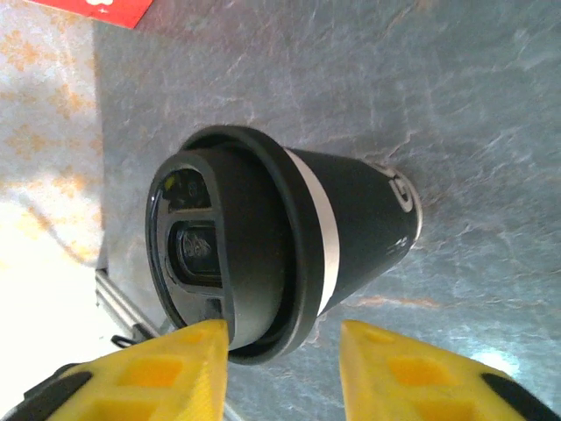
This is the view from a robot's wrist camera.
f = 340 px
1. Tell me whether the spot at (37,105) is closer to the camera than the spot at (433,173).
No
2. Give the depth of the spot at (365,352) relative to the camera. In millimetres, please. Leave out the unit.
72
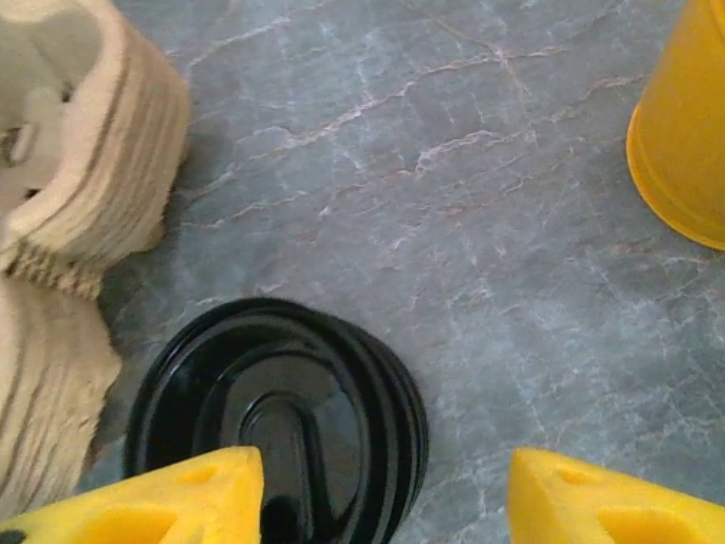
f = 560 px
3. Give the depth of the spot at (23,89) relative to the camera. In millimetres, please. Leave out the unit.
252
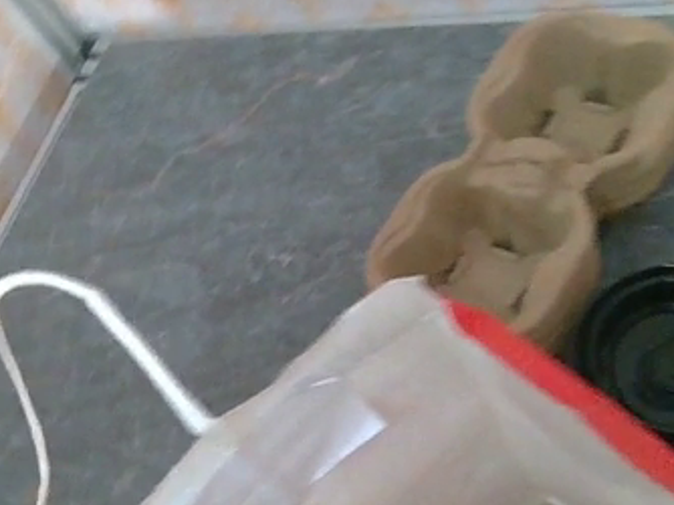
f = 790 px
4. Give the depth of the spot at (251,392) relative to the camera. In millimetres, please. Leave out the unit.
516
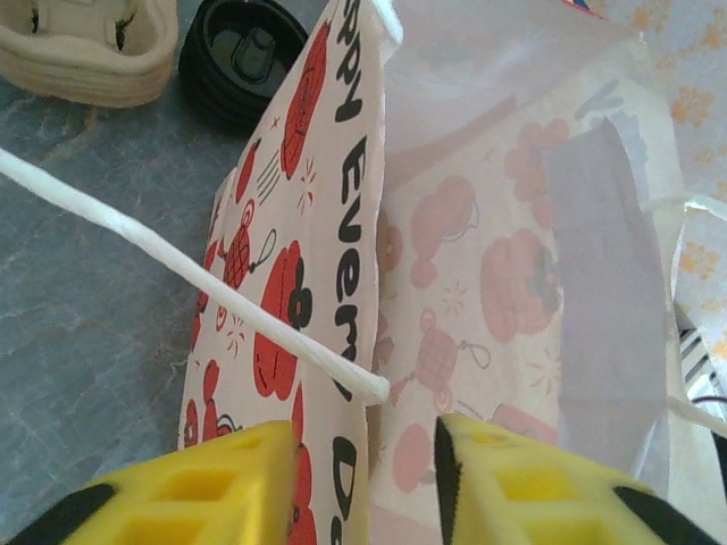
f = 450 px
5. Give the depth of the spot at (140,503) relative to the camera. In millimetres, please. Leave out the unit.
61
